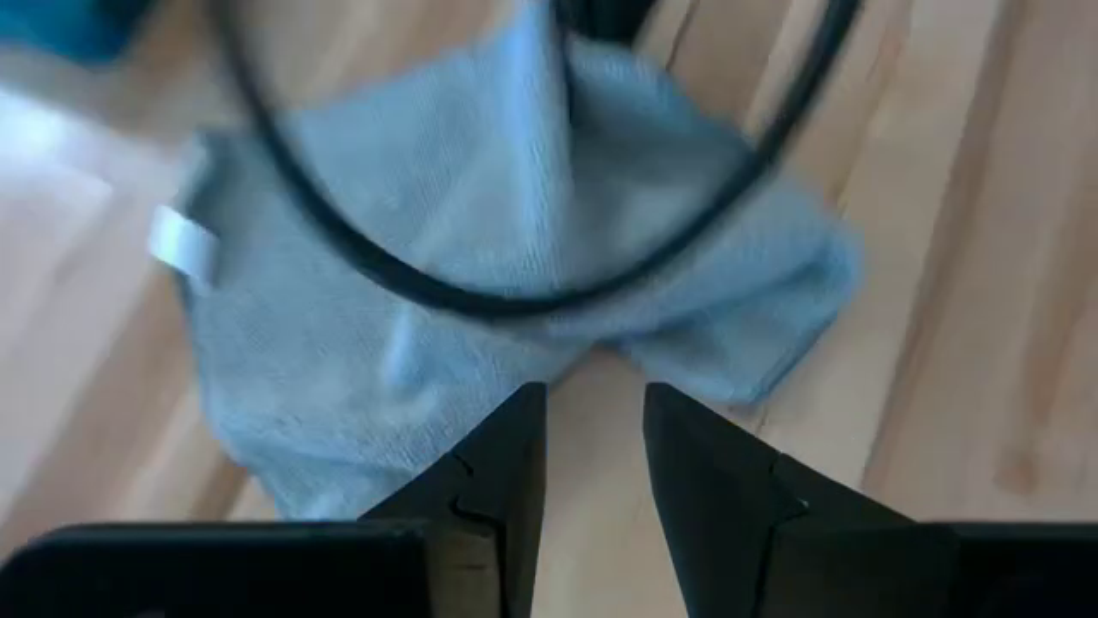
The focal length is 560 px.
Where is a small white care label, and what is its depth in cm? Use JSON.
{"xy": [180, 241], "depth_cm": 24.2}
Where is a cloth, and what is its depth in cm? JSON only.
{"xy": [517, 163], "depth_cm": 23.0}
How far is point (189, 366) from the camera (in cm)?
23.4
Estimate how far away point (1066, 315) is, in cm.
21.5
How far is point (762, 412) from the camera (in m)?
0.214
